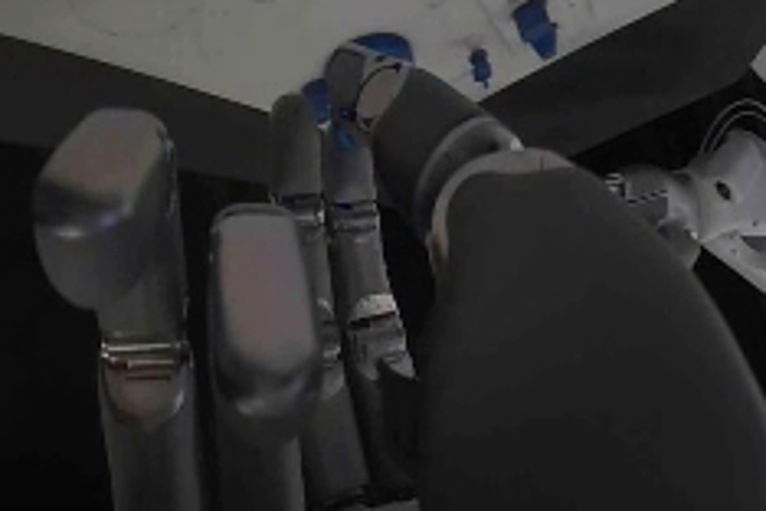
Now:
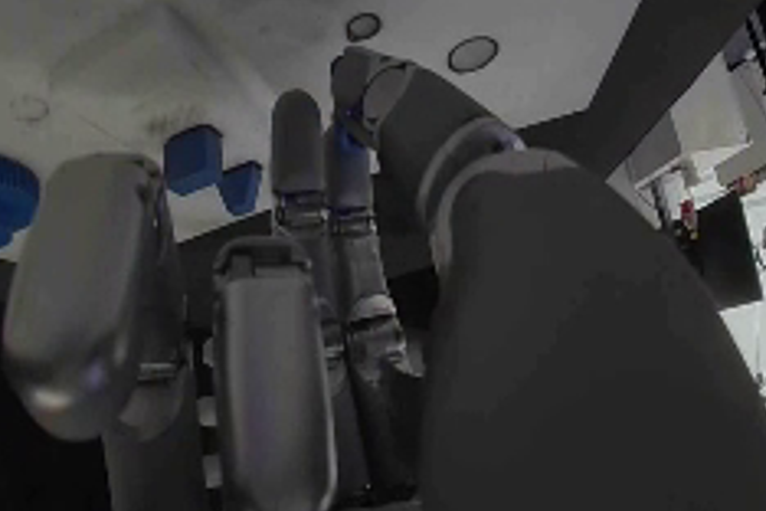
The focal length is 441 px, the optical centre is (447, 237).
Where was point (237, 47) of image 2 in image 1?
out of view
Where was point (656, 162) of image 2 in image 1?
out of view
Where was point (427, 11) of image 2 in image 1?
out of view
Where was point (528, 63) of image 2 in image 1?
out of view
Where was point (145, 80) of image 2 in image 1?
out of view
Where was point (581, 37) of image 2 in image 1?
out of view
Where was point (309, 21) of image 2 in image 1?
out of view
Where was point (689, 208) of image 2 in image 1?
out of view
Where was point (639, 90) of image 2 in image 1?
out of view
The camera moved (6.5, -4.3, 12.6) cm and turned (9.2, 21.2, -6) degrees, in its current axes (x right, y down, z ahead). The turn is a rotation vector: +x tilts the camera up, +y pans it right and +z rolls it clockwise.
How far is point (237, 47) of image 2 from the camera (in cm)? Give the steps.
Match in image 1: out of view, so can't triangulate
Depth ~ 13.2 cm
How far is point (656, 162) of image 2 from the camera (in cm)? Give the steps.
Match in image 1: out of view, so can't triangulate
Depth ~ 151.9 cm
